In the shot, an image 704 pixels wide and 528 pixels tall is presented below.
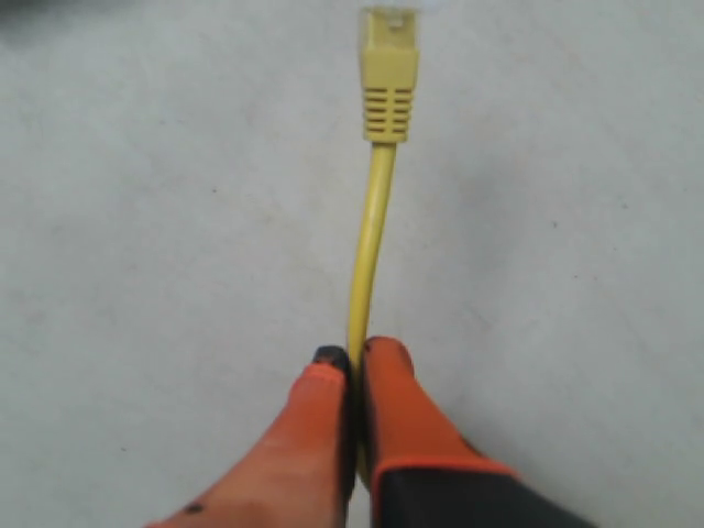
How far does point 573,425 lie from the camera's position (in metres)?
0.18

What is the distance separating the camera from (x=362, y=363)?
0.348 feet

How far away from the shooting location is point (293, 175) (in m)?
0.17

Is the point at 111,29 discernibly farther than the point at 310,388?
Yes

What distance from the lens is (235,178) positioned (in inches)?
6.50

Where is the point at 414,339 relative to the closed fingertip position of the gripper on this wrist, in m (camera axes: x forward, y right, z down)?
(0.056, 0.019, -0.002)

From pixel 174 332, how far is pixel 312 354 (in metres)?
0.04

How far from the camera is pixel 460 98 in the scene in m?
0.17

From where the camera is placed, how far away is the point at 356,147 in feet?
0.55

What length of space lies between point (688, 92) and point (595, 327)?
3.26 inches

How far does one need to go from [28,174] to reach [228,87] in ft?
0.21

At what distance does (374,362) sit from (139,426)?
3.92 inches

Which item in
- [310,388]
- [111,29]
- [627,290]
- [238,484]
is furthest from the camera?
[627,290]

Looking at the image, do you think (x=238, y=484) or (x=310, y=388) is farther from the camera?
(x=310, y=388)

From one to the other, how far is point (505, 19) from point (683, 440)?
0.509 ft

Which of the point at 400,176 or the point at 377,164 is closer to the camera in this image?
the point at 377,164

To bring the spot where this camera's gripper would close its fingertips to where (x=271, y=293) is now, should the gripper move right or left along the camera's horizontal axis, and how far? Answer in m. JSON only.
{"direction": "left", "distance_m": 0.026}

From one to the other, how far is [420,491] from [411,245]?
4.41 inches

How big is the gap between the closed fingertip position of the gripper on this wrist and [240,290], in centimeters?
6.2

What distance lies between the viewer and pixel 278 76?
164 millimetres

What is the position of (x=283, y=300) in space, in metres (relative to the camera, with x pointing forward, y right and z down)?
(0.170, -0.021, 0.019)

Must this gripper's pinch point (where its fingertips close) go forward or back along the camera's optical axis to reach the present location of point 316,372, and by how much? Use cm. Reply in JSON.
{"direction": "back", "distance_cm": 1.8}

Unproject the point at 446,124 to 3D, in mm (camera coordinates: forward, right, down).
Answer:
(171, 30, -37)

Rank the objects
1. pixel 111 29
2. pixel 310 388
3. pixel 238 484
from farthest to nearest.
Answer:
pixel 111 29 → pixel 310 388 → pixel 238 484

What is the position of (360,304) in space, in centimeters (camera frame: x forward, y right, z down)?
(11.5, 0.2, 1.4)

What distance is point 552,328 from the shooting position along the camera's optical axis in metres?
0.18

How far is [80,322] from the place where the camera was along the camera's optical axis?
16.3 centimetres
